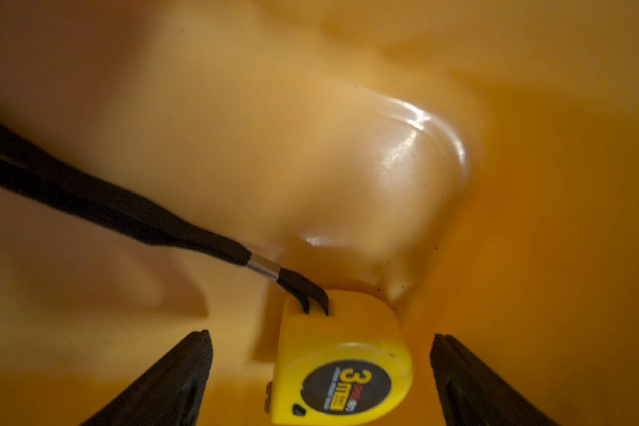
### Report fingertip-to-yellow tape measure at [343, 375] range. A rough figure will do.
Looks like 0.01 m.

